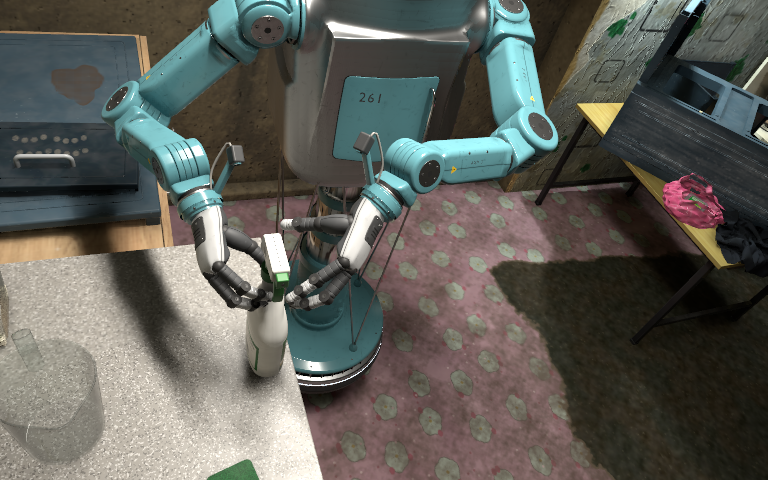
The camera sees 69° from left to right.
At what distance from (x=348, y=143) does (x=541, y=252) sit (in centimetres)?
171.2

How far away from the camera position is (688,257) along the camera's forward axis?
282.1cm

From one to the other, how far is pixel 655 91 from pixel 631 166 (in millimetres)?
307

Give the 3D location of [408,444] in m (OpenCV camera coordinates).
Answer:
(0.081, 0.678, 1.837)

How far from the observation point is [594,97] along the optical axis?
2527 millimetres

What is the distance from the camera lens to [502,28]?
3.454ft

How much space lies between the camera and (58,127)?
1.234m

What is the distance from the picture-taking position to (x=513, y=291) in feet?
7.880

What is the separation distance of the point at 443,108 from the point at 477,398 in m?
1.220

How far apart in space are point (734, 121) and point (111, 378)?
85.19 inches

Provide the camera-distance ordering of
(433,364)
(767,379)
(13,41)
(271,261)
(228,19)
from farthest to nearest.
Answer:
(767,379)
(433,364)
(13,41)
(228,19)
(271,261)

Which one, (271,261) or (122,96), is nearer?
(271,261)

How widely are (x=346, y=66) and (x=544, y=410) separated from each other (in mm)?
1545

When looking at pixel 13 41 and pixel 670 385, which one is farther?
pixel 670 385

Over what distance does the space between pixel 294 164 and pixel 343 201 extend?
0.147m

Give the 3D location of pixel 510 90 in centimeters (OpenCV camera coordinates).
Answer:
(22.7, -26.8, 99.4)

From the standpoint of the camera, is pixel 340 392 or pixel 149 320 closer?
pixel 149 320

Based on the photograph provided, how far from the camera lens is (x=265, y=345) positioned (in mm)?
831

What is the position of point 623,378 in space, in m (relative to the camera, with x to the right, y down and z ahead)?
(0.956, 0.553, 2.213)

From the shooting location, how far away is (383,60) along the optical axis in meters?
1.011

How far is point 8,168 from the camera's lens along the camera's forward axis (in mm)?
1125

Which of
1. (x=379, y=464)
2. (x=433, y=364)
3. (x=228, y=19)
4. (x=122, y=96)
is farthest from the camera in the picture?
(x=433, y=364)

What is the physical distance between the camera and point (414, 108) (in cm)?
111.8
